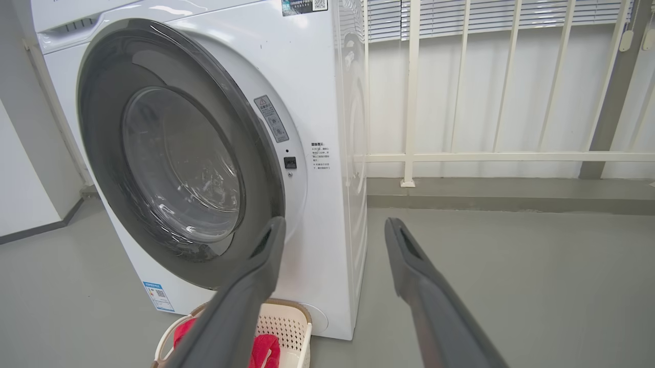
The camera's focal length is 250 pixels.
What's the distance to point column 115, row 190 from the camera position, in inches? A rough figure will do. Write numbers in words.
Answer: twenty-one inches
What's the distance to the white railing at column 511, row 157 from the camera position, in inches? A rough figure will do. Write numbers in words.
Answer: forty-five inches
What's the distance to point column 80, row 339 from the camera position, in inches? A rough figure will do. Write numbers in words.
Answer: twenty-seven inches
